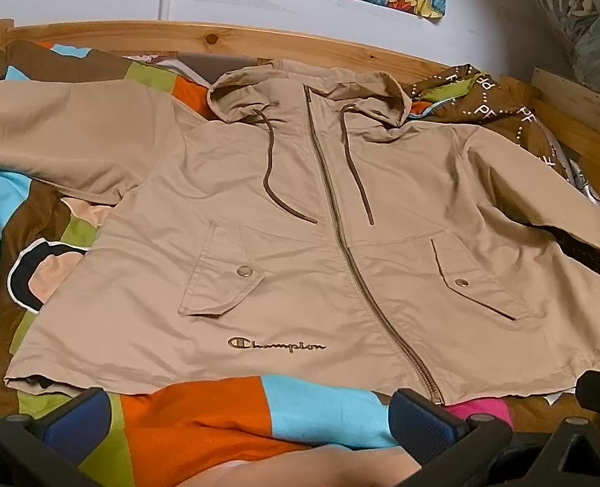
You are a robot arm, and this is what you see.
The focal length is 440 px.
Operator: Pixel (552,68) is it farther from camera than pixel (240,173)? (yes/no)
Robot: yes
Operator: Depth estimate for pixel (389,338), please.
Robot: 36.0 cm
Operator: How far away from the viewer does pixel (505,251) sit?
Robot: 51.0 cm
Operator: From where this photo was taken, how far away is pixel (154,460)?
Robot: 16.7 cm
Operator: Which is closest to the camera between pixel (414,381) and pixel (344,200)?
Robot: pixel (414,381)
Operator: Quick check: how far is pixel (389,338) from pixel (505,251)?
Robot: 24.8 cm
